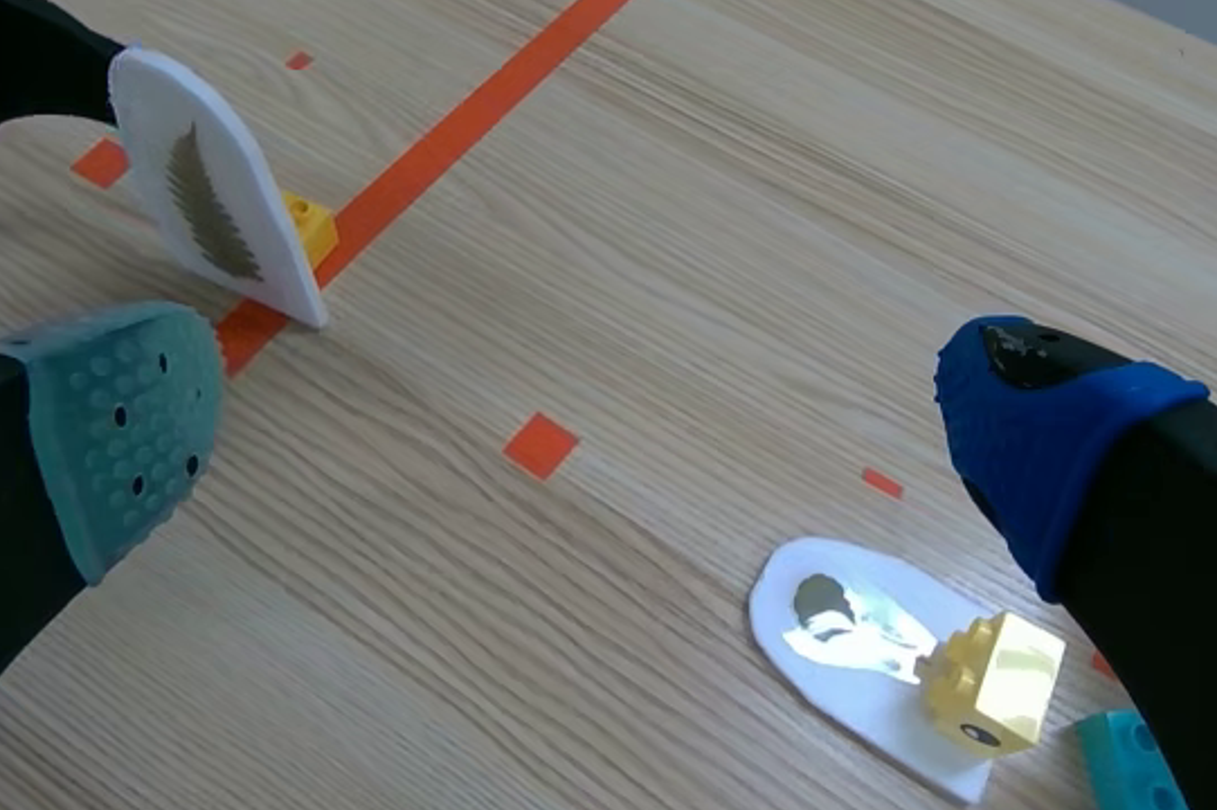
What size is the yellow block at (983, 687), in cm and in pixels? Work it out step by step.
Actual size ≈ 4.3 cm
Edge pixels: (957, 742), (1019, 617)
Apparent size = √((1019 - 957)² + (742 - 617)²) = 140 px
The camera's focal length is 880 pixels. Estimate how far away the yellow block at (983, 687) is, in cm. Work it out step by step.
Distance from the camera = focal length × actual size / apparent size = 880 × 4.3 / 140 = 27.0 cm
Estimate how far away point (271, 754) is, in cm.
25.1
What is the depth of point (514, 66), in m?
0.406
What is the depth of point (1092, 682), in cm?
28.6
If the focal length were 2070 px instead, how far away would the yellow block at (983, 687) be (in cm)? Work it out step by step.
Distance from the camera = focal length × actual size / apparent size = 2070 × 4.3 / 140 = 63.6 cm
